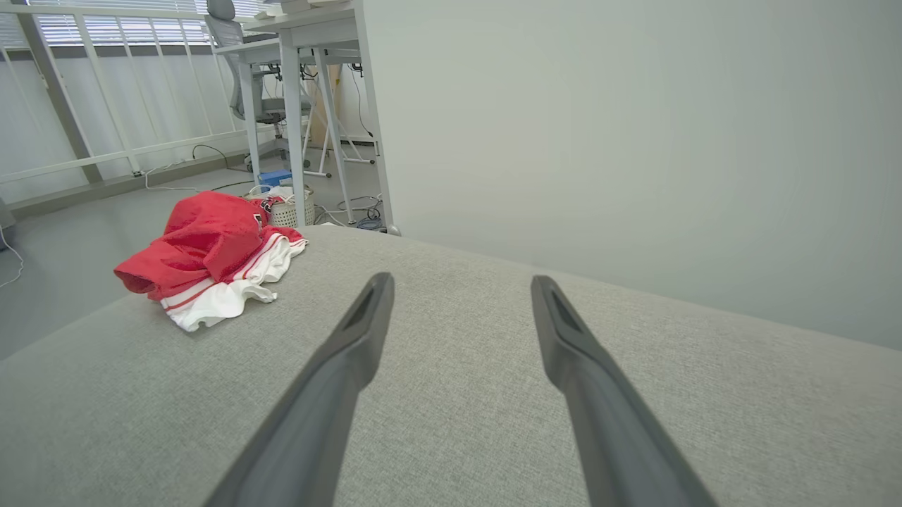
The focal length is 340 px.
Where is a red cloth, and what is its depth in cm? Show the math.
Location: (217, 231)
Edge pixels: (179, 201), (221, 280)
Size in the image = √((221 - 179)² + (280 - 201)²) = 89 px
Physical size ≈ 11.1 cm
Distance from the camera = focal length × physical size / size in the image = 340 × 11.1 / 89 = 42.4 cm
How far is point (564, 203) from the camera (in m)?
0.616
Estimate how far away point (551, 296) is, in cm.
9.7
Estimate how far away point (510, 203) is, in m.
0.678
